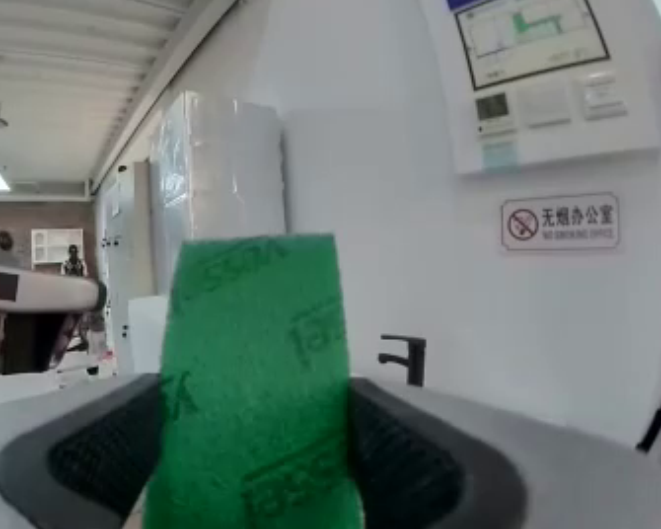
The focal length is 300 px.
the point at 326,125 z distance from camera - 36.7 inches
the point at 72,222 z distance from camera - 140.7 inches
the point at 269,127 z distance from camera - 38.9 inches
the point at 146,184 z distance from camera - 40.9 inches
